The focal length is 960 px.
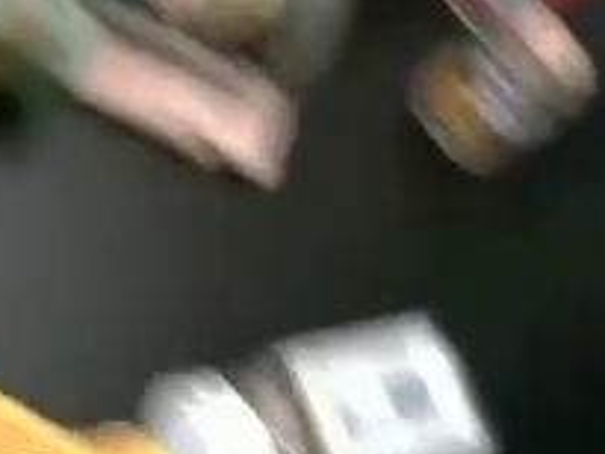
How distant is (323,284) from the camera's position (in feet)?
1.220

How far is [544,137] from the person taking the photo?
499 mm

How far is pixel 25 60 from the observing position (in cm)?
30.5

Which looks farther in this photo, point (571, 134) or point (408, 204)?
point (571, 134)

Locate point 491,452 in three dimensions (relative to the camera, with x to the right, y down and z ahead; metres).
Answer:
(0.071, 0.087, 0.381)

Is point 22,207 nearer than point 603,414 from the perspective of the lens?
Yes

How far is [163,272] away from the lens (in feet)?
1.084

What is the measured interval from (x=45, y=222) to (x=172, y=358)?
2.45 inches

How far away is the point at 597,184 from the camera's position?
0.507 m

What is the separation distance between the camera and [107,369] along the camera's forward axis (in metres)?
0.300

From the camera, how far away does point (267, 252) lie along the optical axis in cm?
36.2

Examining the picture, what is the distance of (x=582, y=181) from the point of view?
50.0 cm

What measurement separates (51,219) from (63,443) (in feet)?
0.327

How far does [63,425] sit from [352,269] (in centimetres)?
14.3

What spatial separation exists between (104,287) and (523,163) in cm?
23.9

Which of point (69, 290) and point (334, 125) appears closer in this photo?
point (69, 290)

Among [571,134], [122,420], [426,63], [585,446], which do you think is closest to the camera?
[122,420]

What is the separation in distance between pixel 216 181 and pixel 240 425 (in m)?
0.123

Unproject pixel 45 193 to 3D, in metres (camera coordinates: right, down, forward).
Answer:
(-0.087, -0.012, 0.317)

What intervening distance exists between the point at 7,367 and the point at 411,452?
5.00 inches

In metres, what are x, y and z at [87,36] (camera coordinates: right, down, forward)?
(-0.079, -0.069, 0.349)

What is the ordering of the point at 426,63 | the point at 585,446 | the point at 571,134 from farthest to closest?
the point at 571,134
the point at 426,63
the point at 585,446

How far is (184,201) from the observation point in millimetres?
350
